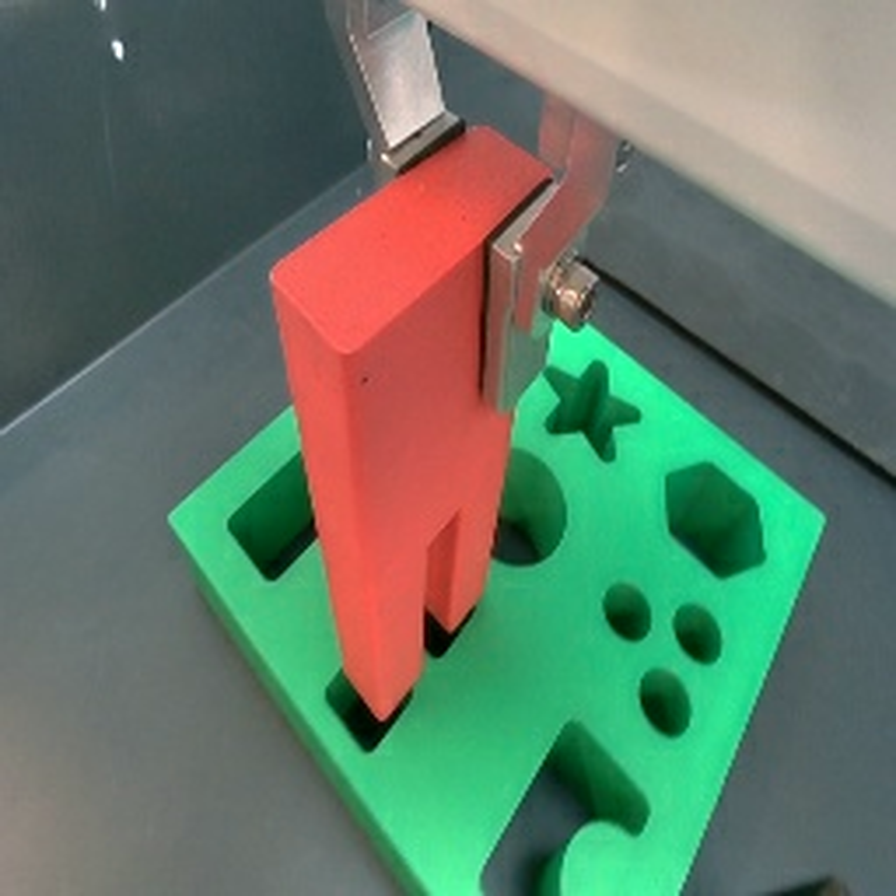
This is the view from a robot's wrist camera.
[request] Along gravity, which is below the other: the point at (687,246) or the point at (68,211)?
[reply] point at (687,246)
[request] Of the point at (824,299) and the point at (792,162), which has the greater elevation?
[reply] point at (792,162)
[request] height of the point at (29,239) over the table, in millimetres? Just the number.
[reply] 63
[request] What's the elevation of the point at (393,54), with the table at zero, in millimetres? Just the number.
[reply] 215
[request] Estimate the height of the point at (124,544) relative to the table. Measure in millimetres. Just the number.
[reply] 0
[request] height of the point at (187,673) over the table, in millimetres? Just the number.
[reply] 0
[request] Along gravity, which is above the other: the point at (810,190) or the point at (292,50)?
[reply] point at (810,190)
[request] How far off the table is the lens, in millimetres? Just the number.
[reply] 267
